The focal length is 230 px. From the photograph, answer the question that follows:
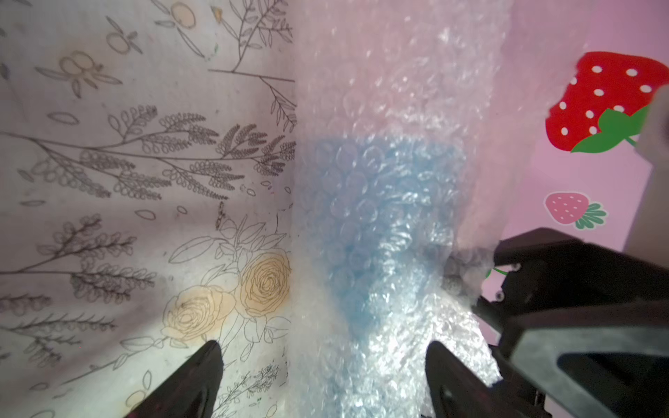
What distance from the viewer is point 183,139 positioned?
3.95 inches

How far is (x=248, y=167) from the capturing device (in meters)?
0.122

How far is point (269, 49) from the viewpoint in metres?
0.120

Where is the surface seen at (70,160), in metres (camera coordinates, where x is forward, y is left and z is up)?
(0.078, 0.086, 0.017)

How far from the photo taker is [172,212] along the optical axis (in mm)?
101

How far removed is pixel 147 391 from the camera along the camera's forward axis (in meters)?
0.104

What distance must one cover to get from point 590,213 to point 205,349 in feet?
2.280

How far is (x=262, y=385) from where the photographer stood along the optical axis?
0.148 meters

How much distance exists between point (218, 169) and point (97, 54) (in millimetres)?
51

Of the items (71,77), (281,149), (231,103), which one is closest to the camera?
(71,77)

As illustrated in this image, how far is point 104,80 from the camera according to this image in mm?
81

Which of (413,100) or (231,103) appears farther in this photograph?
(231,103)

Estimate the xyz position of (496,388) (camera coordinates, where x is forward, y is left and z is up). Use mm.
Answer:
(131, -95, -92)

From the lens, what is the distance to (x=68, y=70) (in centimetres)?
7.5

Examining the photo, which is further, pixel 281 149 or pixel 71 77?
pixel 281 149

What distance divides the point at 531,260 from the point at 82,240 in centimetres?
19.8

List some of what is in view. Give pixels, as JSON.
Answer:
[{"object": "goblet", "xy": [361, 216]}]

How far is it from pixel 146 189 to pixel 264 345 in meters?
0.105
